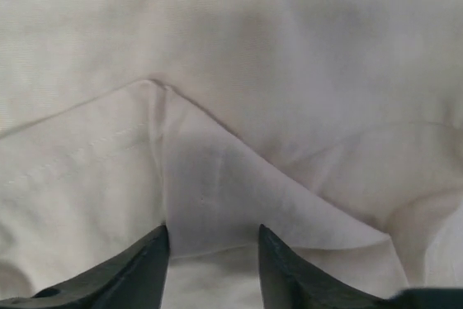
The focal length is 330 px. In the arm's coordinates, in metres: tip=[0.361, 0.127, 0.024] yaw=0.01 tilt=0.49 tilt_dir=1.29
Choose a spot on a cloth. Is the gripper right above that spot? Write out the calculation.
Cloth: pixel (318, 120)
Spot straight below the gripper: (212, 235)
Offset right in the picture ≈ 0.050 m
Offset up in the picture ≈ 0.048 m
Picture right, in the arm's axes = (cos(yaw), sin(yaw)) = (cos(0.01), sin(0.01)) = (1.000, 0.010)
Picture up, in the arm's axes = (-sin(yaw), cos(yaw)) = (-0.010, 1.000)
Move = offset right · picture right + offset up · picture up = 0.050 · (1.000, 0.010) + 0.048 · (-0.010, 1.000) = (0.050, 0.049) m
New position = tip + move = (0.361, 0.127) + (0.050, 0.049) = (0.411, 0.176) m
Length of the move = √(0.050² + 0.049²) = 0.070 m
Lined up (within 0.02 m)? 0.070 ≥ 0.02, so no
